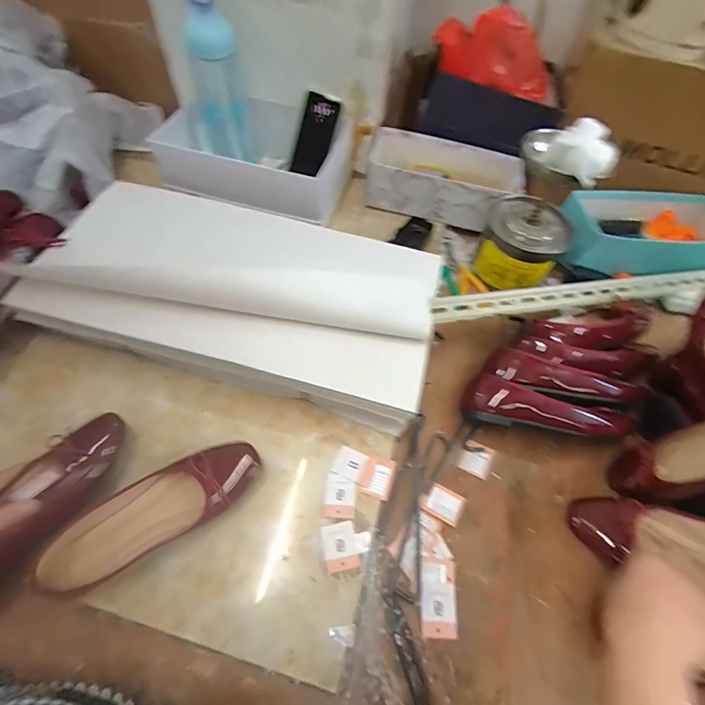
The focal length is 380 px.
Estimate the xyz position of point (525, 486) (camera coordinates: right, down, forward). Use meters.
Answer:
(0.238, 0.185, 0.522)

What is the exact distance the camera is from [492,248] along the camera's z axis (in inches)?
25.48

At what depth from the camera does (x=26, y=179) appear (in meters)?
0.64

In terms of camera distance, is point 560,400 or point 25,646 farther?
point 560,400

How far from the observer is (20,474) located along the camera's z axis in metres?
0.42

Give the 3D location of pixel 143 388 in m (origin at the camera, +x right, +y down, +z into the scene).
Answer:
(-0.293, 0.050, 0.530)

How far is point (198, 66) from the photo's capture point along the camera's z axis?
23.76 inches

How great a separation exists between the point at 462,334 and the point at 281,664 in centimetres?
48.8

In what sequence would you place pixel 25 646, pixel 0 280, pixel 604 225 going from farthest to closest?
pixel 604 225 → pixel 0 280 → pixel 25 646

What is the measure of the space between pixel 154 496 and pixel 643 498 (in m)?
0.59

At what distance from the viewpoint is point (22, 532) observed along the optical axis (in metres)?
0.40

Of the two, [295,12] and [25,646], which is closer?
[25,646]

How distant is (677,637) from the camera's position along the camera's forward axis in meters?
0.31

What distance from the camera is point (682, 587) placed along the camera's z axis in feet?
1.12

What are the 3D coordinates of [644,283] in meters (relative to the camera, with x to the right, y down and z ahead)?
(0.494, -0.117, 0.640)

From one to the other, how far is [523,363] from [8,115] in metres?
0.92

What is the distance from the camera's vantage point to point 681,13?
578 millimetres

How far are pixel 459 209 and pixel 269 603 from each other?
27.30 inches

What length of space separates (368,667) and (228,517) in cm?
21.5

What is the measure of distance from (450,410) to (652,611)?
29.4 cm

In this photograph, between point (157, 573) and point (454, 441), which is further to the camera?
point (454, 441)

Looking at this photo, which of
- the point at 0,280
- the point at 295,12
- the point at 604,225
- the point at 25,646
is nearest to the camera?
the point at 25,646

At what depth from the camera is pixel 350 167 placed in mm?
755
